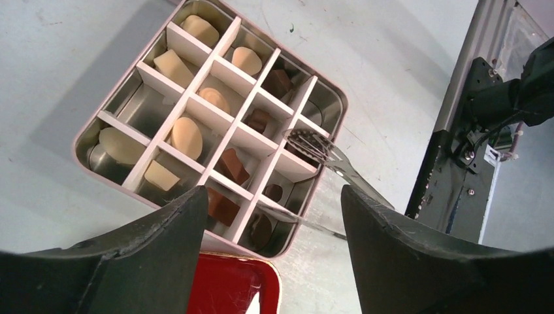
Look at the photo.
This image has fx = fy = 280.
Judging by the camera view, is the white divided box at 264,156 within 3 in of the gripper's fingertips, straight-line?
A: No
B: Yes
A
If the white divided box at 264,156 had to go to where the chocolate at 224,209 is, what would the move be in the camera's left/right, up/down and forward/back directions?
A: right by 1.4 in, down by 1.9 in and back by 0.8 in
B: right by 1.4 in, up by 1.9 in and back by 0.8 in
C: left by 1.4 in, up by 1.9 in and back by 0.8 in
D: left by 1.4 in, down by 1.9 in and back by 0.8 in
D
